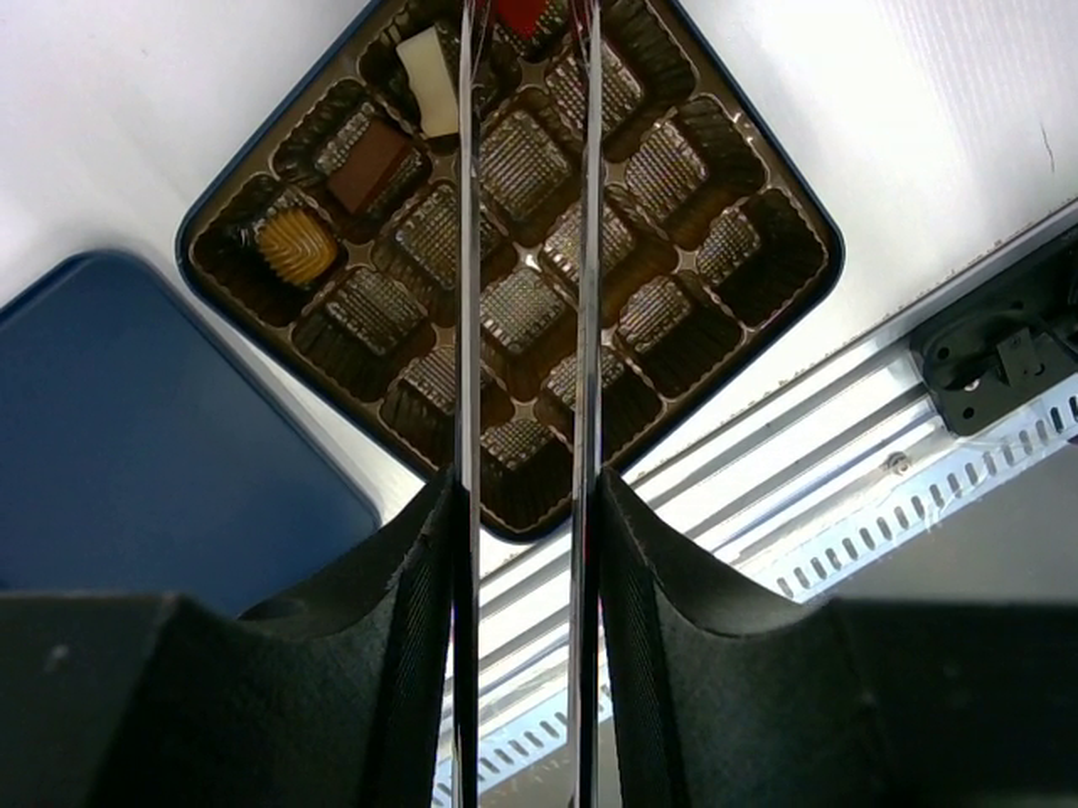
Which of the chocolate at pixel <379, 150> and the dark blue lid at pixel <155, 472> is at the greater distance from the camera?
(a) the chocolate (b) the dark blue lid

b

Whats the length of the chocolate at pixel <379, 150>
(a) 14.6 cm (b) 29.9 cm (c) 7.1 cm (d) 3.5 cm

d

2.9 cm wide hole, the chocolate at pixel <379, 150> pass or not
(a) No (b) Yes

b

